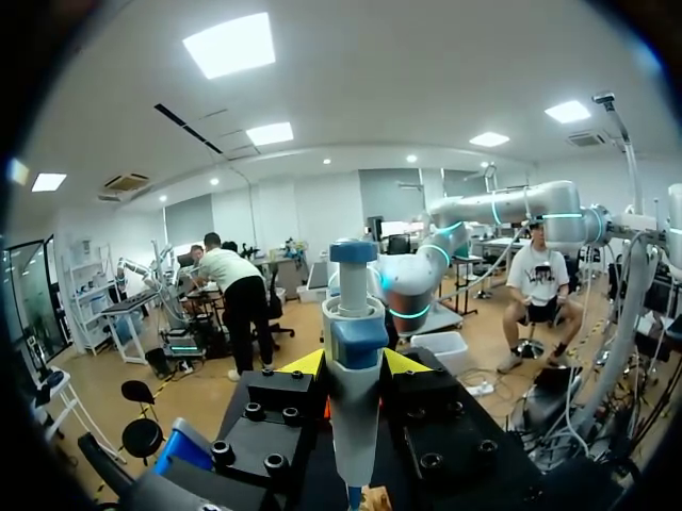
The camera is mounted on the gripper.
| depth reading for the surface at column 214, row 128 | 195 centimeters |
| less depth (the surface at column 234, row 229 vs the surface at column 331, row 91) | the surface at column 331, row 91 |
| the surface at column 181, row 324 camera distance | 210 centimeters |
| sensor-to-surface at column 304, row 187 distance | 501 centimeters |
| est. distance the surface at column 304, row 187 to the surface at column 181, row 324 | 397 centimeters |
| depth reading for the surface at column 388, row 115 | 252 centimeters |
